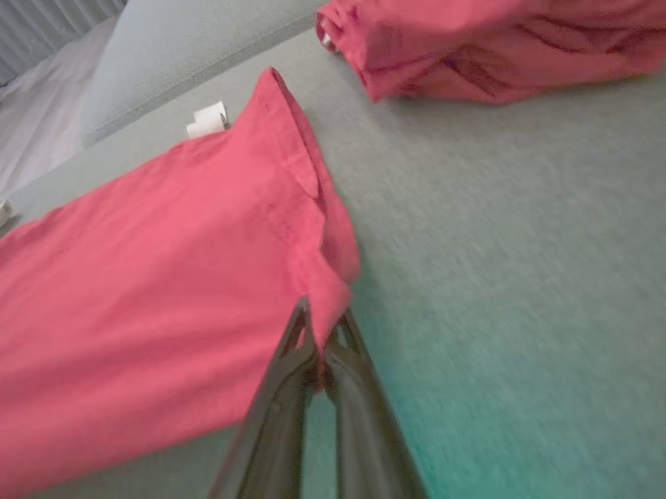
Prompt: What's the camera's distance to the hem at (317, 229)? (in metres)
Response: roughly 0.154 m

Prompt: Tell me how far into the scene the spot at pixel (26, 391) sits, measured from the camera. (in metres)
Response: roughly 0.142 m

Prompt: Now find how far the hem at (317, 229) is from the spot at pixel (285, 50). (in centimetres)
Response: roughly 23.7 cm

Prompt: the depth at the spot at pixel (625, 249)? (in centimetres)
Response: roughly 13.0 cm

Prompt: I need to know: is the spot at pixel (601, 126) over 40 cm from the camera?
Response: no

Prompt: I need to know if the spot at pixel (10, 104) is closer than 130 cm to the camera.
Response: no

